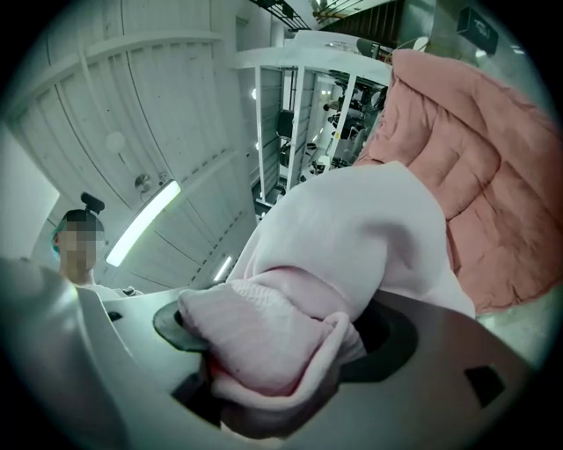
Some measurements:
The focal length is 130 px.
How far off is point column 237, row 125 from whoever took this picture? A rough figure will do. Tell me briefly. Maybe 2.2m.
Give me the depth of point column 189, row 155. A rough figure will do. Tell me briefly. About 1.6m from the camera.
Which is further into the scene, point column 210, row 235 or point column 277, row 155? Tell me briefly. Point column 210, row 235 is further away.
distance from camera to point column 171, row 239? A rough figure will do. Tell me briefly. About 1.8m.
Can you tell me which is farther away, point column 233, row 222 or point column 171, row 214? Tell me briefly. Point column 233, row 222 is further.
